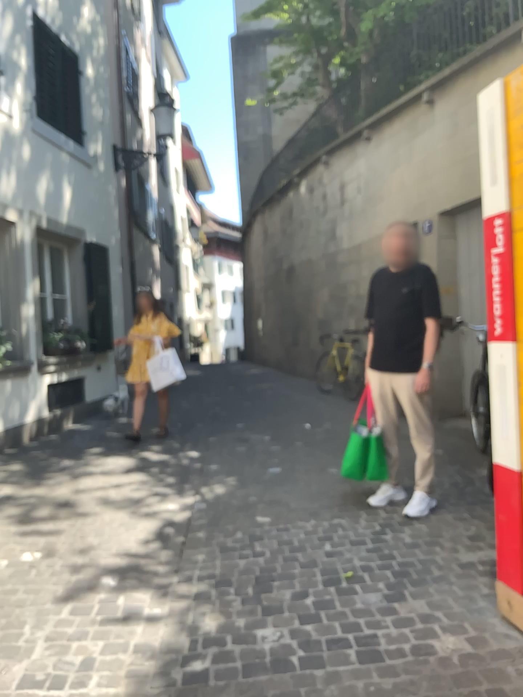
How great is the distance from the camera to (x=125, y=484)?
483 centimetres

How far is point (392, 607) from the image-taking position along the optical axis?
2592mm

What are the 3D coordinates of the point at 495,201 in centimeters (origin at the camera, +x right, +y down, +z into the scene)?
(89, -56, 226)

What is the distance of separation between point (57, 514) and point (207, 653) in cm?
212

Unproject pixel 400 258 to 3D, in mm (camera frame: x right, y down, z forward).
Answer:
(884, -563, 3785)

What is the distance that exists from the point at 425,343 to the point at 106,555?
2.30 meters

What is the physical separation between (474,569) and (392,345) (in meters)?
1.41

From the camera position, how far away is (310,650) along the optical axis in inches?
90.7

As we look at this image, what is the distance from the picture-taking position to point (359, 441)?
4.14 m

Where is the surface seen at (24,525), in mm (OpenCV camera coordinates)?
(-1554, 1169, 3855)

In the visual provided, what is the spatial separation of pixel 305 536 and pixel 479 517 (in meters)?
1.08

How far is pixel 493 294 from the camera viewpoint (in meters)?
2.32

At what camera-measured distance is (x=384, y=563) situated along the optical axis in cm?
303

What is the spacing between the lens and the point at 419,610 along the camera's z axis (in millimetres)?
2547

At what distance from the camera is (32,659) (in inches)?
91.3

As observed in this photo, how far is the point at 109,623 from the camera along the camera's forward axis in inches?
102

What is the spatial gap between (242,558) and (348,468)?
1.16 m
